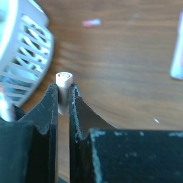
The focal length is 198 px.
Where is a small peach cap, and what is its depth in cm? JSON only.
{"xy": [63, 78], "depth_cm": 13.7}
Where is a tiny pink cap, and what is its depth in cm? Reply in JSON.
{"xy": [92, 22], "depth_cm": 43.5}
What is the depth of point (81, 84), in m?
0.415
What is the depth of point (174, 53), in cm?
33.0
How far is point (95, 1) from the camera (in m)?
0.454
